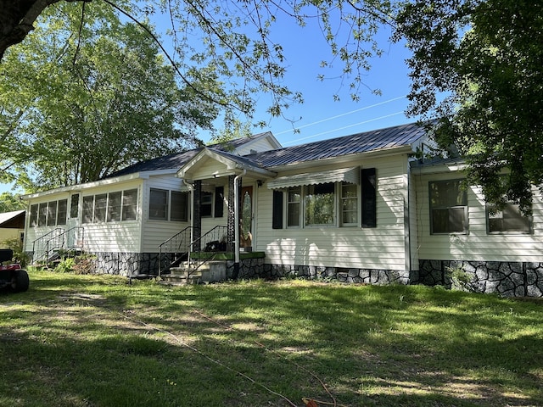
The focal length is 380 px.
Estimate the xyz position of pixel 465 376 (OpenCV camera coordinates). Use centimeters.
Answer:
(203, 181, 402)

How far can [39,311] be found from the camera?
6629 mm

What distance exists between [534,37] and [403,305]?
491 centimetres

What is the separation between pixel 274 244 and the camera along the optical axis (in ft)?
37.3

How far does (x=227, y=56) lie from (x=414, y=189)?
5.72m

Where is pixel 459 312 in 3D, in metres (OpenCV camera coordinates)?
(3.22, 1.87, 6.60)

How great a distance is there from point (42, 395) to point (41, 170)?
23.5 meters

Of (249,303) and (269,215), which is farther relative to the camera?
(269,215)

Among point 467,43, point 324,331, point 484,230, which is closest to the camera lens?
point 467,43

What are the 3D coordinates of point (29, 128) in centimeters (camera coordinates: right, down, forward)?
(-1085, -336, 1723)

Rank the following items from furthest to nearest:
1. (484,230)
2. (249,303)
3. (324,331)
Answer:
1. (484,230)
2. (249,303)
3. (324,331)

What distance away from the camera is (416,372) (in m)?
4.14

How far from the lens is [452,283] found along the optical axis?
8.88 metres

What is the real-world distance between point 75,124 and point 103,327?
16072 mm

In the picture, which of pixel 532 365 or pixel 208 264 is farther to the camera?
pixel 208 264

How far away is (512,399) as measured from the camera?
3.48 metres

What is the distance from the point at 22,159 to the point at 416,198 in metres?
16.3

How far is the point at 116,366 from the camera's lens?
3.96 m

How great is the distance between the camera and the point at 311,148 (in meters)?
12.0

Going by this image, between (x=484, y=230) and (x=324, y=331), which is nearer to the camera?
(x=324, y=331)

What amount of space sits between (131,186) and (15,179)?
11.7m

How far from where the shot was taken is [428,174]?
370 inches

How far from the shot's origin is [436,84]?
4.93 meters
